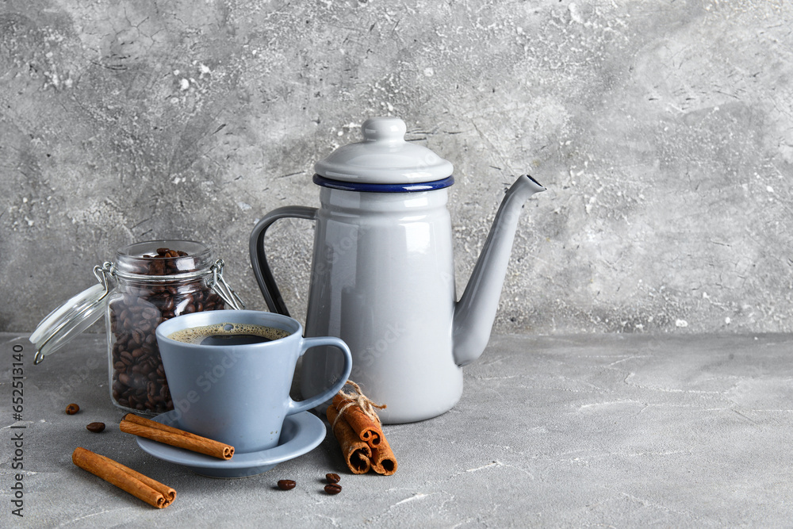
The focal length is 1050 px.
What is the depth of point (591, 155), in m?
0.951
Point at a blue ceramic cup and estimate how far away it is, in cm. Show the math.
Pixel: (239, 375)
Edges: (164, 367), (343, 385)
Apparent size = √((343 − 164)² + (385 − 367)²) = 180 px
Actual size ≈ 11.9 cm
Distance from the camera = focal length × actual size ÷ apparent size = 1050 × 11.9 ÷ 180 = 69.4 cm
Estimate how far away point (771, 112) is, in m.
0.948
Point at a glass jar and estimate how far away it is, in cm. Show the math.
Pixel: (139, 313)
Edges: (38, 362), (206, 247)
Apparent size = √((206 − 38)² + (362 − 247)²) = 204 px
Actual size ≈ 15.3 cm
Distance from the camera = focal length × actual size ÷ apparent size = 1050 × 15.3 ÷ 204 = 78.8 cm
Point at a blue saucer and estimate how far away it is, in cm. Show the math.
Pixel: (250, 462)
Edges: (145, 451), (324, 437)
Apparent size = √((324 − 145)² + (451 − 437)²) = 180 px
Actual size ≈ 11.9 cm
Distance from the camera = focal length × actual size ÷ apparent size = 1050 × 11.9 ÷ 180 = 69.4 cm
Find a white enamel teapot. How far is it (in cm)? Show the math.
Pixel: (393, 274)
Edges: (374, 117), (410, 419)
Apparent size = √((410 − 374)² + (419 − 117)²) = 304 px
Actual size ≈ 22.2 cm
Distance from the camera = focal length × actual size ÷ apparent size = 1050 × 22.2 ÷ 304 = 76.7 cm
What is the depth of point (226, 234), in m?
0.952
